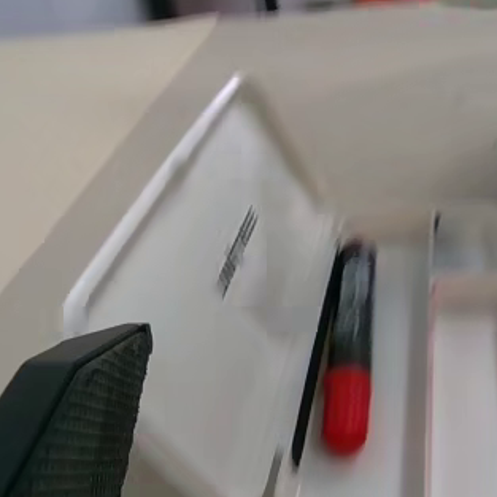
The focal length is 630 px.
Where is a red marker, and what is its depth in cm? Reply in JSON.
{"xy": [346, 377], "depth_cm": 22.8}
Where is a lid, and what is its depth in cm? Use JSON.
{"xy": [219, 254], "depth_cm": 23.1}
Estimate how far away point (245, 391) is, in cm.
22.7
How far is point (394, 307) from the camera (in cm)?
27.3
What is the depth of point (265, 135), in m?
0.29
